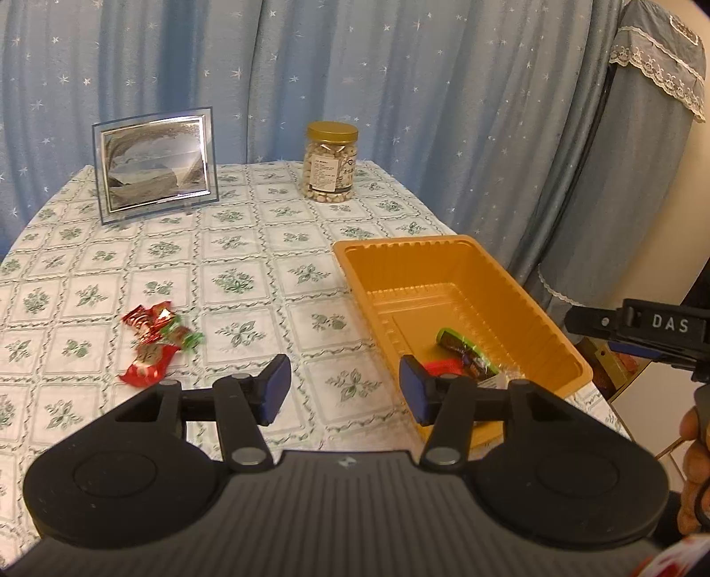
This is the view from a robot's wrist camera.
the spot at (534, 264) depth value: 131 cm.
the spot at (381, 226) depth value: 56 cm.
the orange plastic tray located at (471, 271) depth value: 44 cm.
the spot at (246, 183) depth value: 64 cm.
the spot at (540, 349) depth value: 33 cm.
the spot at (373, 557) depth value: 4 cm.
